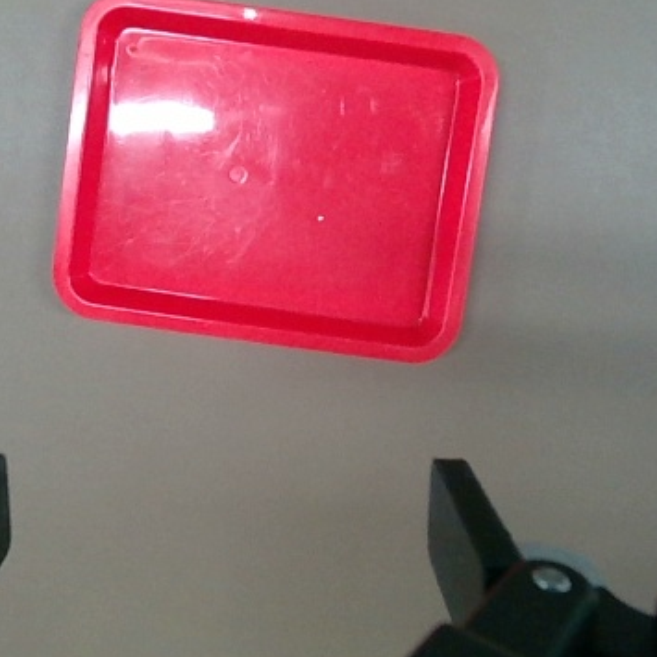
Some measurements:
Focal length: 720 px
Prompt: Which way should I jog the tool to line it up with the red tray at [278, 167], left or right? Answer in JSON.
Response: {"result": "right"}

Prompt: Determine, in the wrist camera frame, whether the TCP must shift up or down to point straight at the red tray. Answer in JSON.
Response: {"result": "up"}

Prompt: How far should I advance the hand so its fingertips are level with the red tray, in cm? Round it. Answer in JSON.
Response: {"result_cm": 44}

